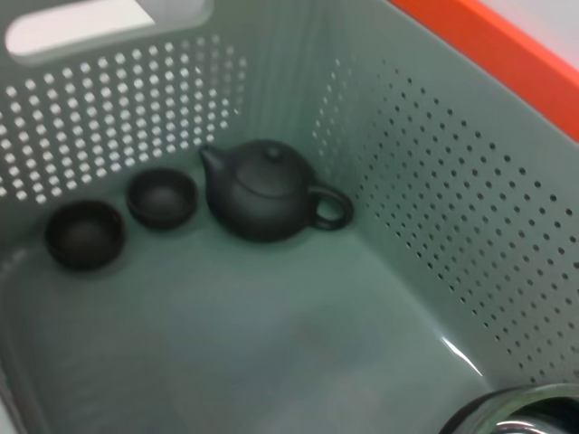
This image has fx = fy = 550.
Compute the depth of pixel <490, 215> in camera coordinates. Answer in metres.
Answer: 0.313
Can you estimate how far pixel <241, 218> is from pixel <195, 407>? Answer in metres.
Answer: 0.121
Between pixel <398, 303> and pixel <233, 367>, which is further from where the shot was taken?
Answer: pixel <398, 303>
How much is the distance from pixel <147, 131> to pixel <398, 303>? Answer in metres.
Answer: 0.206
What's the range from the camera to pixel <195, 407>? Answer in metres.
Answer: 0.317
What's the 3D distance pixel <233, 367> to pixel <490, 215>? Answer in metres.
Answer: 0.176
